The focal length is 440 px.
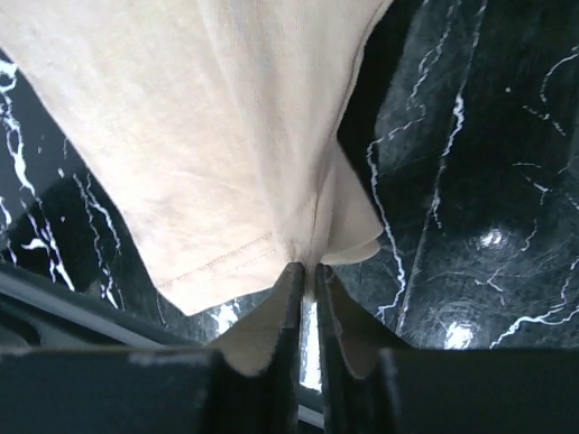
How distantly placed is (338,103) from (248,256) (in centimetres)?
8.4

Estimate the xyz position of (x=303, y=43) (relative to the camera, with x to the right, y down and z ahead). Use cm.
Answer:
(0.4, -5.2, 13.1)

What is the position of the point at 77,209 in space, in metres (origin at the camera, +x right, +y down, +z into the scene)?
(-0.110, -0.004, 0.234)

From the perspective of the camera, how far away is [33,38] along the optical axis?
0.191 meters

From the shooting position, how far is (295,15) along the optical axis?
0.423 feet

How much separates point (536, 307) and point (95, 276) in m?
0.223

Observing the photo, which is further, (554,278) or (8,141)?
(8,141)

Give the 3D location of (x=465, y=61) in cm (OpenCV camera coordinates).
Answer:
(5.0, -4.5, 12.2)

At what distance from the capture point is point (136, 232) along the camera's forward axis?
0.219m

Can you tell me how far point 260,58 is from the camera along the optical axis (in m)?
0.137

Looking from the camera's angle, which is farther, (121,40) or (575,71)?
(121,40)

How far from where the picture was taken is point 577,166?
121mm

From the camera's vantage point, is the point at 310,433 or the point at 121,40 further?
the point at 310,433

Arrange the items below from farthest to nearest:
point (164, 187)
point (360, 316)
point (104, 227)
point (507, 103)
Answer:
point (104, 227), point (164, 187), point (507, 103), point (360, 316)

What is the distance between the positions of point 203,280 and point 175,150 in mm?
64

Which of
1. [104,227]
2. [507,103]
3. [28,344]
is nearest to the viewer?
[507,103]

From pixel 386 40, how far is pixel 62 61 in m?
0.140

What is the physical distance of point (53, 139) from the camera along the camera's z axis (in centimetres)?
21.7

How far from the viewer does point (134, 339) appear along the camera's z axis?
10.62 inches

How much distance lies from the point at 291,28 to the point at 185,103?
0.058 m

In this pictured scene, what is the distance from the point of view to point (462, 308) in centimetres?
15.9

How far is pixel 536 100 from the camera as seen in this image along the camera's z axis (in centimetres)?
11.9
